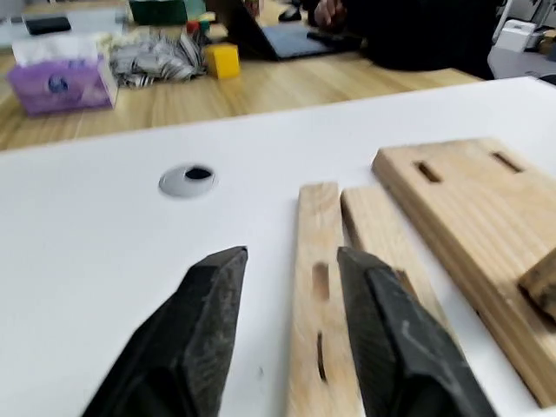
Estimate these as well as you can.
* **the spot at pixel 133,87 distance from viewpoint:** 49 centimetres
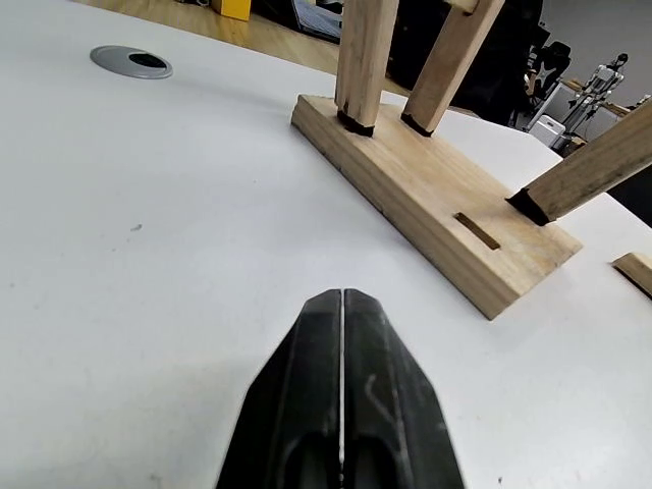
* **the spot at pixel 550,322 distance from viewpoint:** 22 centimetres
